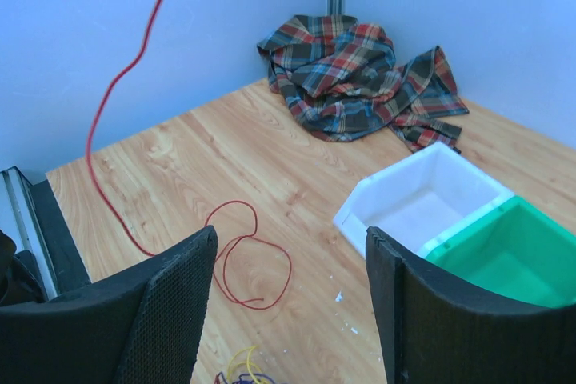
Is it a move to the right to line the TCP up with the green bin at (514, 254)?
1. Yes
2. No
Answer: 1. Yes
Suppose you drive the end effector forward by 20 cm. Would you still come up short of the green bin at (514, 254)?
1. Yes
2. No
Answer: 2. No
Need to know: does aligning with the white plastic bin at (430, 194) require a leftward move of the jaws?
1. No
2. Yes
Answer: 1. No
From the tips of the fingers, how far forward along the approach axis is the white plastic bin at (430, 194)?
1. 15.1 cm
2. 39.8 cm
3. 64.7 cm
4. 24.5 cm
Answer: 4. 24.5 cm
